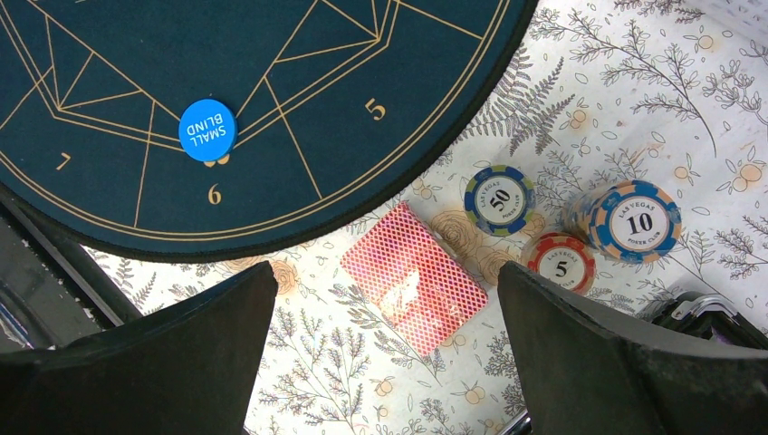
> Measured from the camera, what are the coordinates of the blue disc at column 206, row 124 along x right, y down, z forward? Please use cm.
(-14.6, -7.9, 31.5)
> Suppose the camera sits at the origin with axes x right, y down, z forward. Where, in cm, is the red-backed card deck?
(2.8, 5.3, 27.6)
